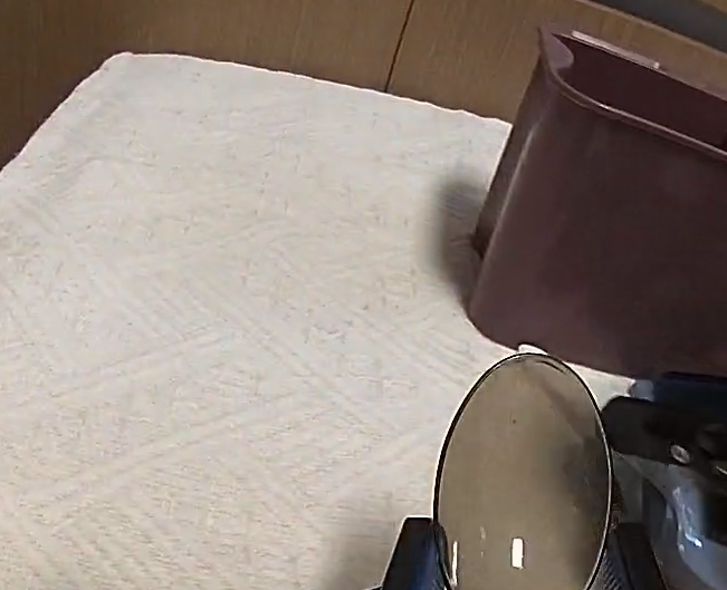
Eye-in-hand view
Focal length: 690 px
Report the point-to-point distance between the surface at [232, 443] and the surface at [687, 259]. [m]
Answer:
0.166
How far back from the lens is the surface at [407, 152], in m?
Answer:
0.369
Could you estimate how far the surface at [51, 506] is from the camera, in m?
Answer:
0.172
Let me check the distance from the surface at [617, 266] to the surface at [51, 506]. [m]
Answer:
0.200
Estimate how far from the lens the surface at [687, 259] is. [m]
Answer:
0.224
